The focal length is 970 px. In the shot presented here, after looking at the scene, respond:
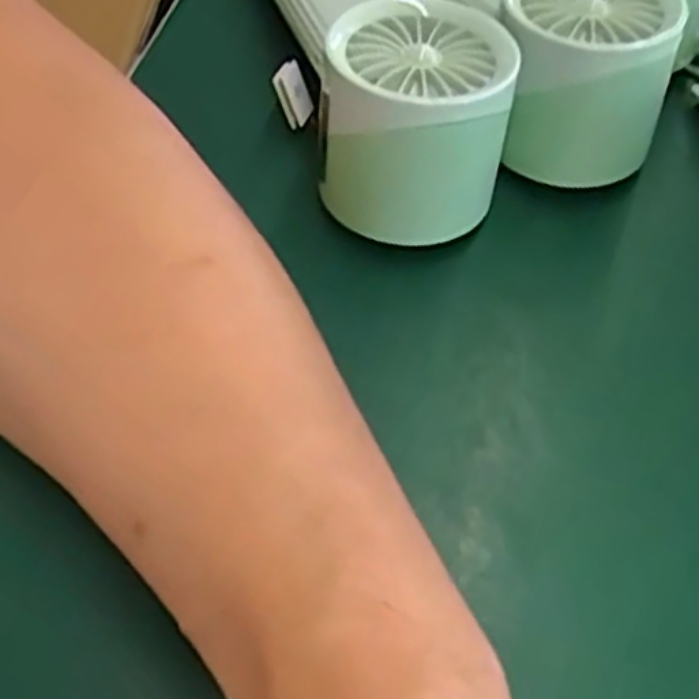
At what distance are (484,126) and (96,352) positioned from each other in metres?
0.140

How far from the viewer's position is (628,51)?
0.306 meters

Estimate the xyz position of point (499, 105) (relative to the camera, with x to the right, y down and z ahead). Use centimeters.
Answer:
(4.7, -7.6, 30.0)

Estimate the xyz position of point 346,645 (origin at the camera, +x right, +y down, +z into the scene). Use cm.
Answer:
(0.0, 5.9, 19.6)

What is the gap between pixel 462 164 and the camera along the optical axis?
309mm

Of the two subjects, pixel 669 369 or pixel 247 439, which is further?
pixel 669 369

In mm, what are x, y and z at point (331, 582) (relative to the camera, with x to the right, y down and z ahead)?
(-4, 48, 202)

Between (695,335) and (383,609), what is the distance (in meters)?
0.178

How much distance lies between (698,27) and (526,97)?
13.0cm

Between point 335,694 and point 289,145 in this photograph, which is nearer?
point 335,694

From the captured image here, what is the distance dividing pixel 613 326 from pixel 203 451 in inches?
6.54

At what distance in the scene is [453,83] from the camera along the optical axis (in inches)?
12.05

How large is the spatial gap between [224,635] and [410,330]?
0.144 metres

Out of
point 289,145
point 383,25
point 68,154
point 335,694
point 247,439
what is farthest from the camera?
point 289,145

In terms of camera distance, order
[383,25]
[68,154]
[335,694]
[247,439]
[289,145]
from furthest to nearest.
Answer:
[289,145], [383,25], [68,154], [247,439], [335,694]

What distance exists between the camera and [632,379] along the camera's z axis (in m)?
0.321

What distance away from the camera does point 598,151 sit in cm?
33.7

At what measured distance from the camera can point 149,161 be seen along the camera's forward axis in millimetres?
266

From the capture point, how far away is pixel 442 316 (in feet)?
1.096

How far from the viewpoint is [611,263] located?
335 millimetres

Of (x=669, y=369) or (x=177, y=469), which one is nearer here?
(x=177, y=469)

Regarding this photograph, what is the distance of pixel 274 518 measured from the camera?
0.208 meters

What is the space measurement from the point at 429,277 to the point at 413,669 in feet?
0.568
